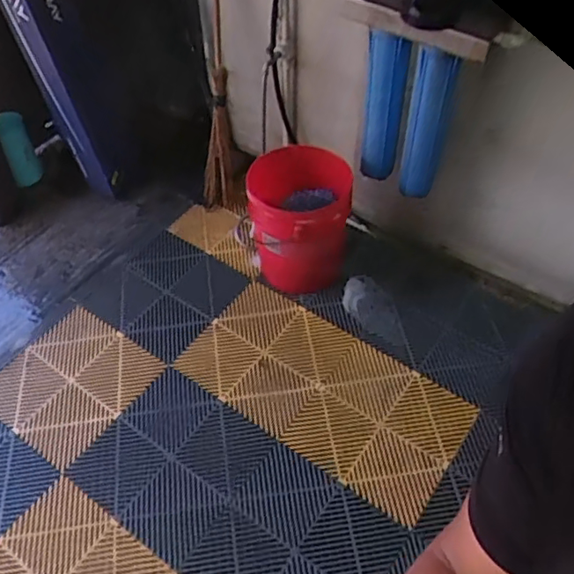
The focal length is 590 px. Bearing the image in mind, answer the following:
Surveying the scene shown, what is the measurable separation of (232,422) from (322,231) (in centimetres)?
58.6

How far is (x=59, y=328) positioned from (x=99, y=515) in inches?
24.06

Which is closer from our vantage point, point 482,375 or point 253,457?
point 253,457

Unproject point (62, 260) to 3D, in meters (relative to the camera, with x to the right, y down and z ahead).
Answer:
(-0.767, -0.092, 2.011)

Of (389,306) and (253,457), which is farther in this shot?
(389,306)

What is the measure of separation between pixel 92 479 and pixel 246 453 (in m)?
0.39

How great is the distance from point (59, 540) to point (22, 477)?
0.671 ft

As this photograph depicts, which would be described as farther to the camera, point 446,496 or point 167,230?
point 167,230

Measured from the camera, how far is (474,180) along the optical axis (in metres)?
1.70

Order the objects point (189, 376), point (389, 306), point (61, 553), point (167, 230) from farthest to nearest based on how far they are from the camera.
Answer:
point (167, 230)
point (389, 306)
point (189, 376)
point (61, 553)

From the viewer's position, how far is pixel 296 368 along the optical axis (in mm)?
1694

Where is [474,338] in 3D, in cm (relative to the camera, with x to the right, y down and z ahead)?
(57.2, 15.7, 179.5)

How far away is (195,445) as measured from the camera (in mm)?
1558

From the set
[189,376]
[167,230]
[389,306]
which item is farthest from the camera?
[167,230]

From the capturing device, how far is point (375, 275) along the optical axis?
1922 millimetres

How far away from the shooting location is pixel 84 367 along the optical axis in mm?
1699

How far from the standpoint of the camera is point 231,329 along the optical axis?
5.822 feet

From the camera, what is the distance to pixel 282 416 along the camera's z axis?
1.60m

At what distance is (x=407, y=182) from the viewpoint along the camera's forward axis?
70.76 inches

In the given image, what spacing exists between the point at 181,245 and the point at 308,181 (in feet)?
1.80

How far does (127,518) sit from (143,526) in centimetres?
4.8

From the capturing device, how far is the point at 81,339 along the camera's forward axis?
176.0 centimetres

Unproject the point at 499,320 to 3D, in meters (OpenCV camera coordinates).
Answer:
(0.655, 0.102, 1.809)
